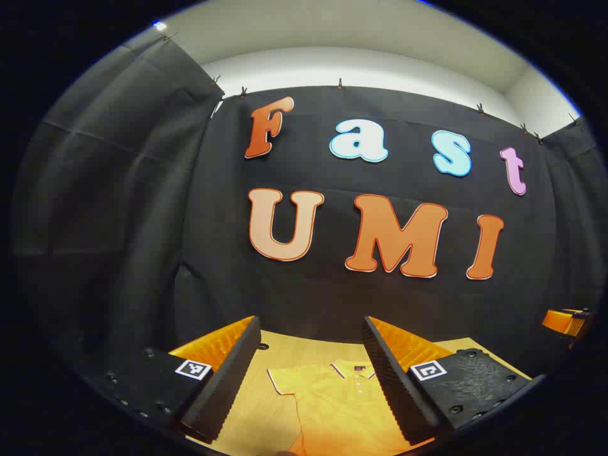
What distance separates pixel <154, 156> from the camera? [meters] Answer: 0.602 m
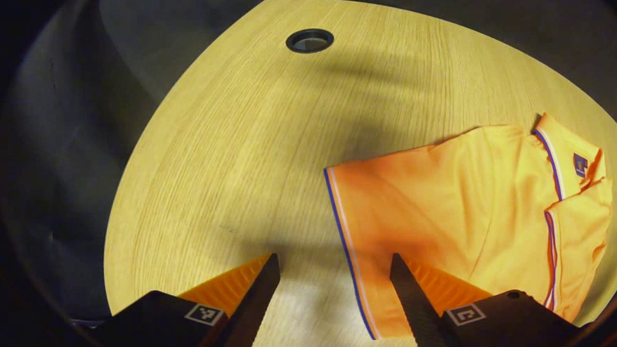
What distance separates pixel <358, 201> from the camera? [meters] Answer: 0.160 m
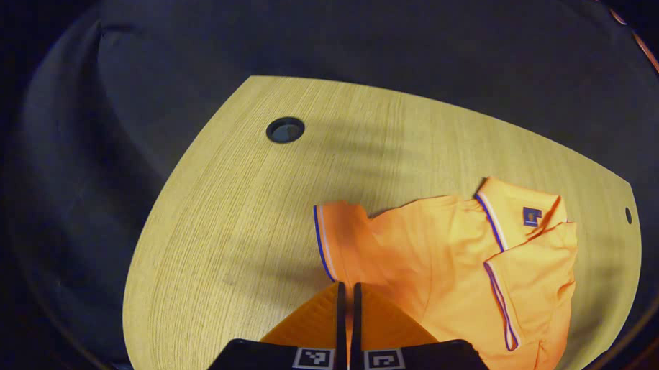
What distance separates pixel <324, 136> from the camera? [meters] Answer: 0.324 m
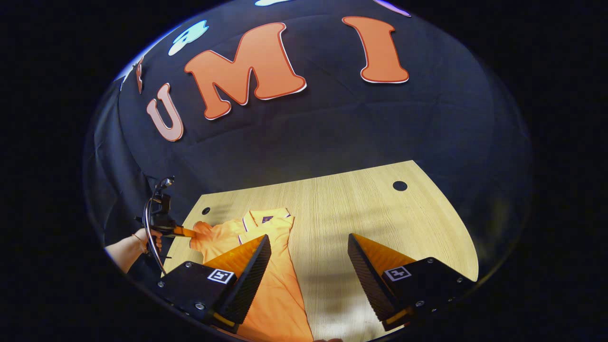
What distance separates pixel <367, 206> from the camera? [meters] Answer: 0.430 m
